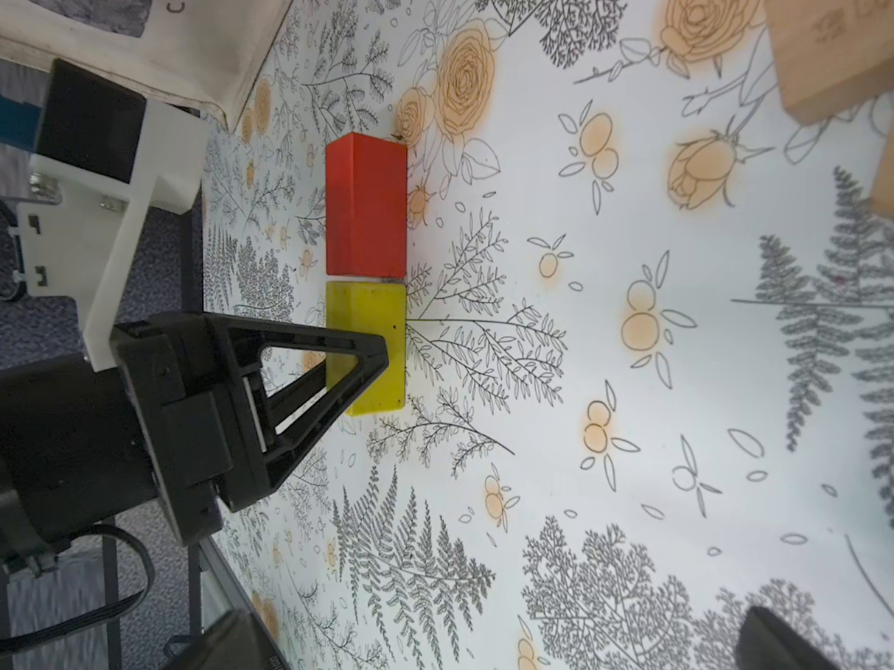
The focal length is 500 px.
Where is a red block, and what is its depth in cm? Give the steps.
Pixel: (367, 163)
Opposite edges: (326, 205), (405, 206)
Size in pixels = √((405 − 326)² + (206 − 205)²) = 79 px
Real size ≈ 3.8 cm
Distance from the camera = focal length × real size ÷ size in pixels = 500 × 3.8 ÷ 79 = 24.1 cm
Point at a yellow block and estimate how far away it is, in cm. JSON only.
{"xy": [362, 305], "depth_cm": 23.2}
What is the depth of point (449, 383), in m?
0.224
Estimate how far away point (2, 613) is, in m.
0.528
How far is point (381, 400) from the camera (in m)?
0.244
